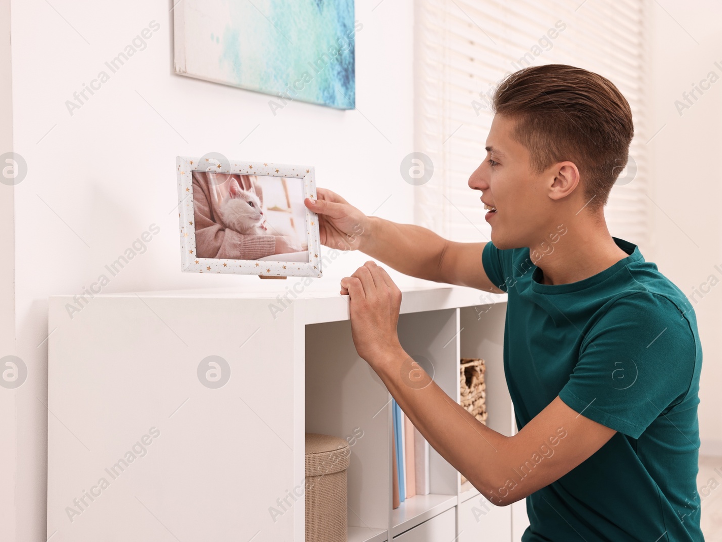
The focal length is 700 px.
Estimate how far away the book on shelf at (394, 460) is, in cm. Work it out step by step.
Opposite edges: (393, 426), (393, 509)
True size ~ 16.2 cm
Apparent size = 509 - 426 = 83 px
Distance = focal length * true size / apparent size = 700 * 16.2 / 83 = 136.6 cm
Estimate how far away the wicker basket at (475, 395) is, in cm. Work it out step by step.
Opposite edges: (479, 358), (482, 423)
True size ~ 14.7 cm
Apparent size = sqrt((482 - 479)**2 + (423 - 358)**2) = 65 px
Distance = focal length * true size / apparent size = 700 * 14.7 / 65 = 158.3 cm
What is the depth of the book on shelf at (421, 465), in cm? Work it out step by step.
Opposite edges: (419, 431), (421, 494)
True size ~ 13.0 cm
Apparent size = sqrt((421 - 419)**2 + (494 - 431)**2) = 63 px
Distance = focal length * true size / apparent size = 700 * 13.0 / 63 = 144.4 cm
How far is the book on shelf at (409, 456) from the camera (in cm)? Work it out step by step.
Opposite edges: (409, 418), (411, 497)
True size ~ 16.1 cm
Apparent size = sqrt((411 - 409)**2 + (497 - 418)**2) = 79 px
Distance = focal length * true size / apparent size = 700 * 16.1 / 79 = 142.7 cm
